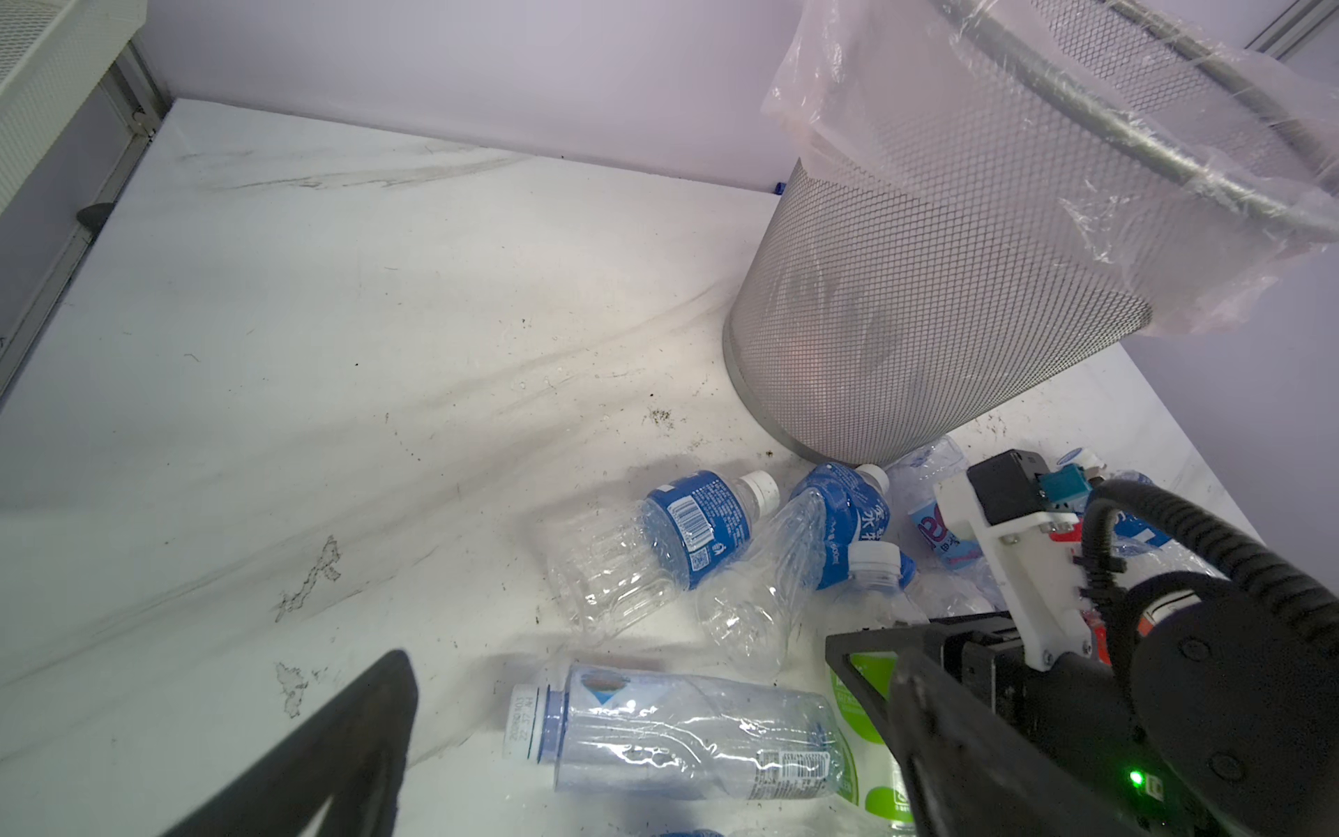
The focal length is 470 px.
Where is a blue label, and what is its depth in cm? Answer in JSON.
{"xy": [699, 503], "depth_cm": 29.9}
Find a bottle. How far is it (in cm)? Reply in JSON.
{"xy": [676, 736], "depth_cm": 25.4}
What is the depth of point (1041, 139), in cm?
19.8
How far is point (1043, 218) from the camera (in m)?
0.216
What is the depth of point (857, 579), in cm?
33.6
